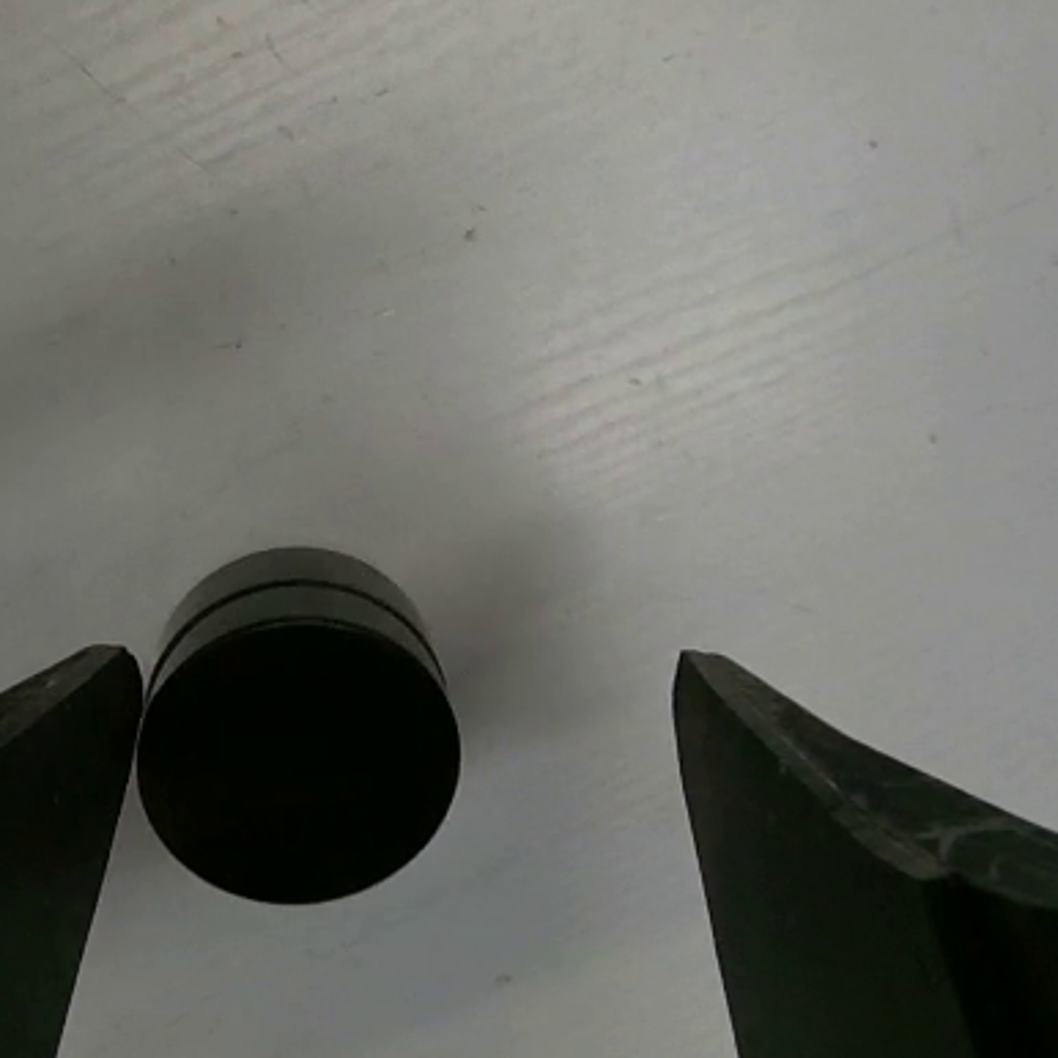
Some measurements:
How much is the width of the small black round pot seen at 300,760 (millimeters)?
Approx. 42 mm.

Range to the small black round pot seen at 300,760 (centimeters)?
Approx. 14.7 cm.

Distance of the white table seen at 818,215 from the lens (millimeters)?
Approx. 166 mm.

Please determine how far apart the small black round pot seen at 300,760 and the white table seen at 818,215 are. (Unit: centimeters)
Approx. 11.4 cm.

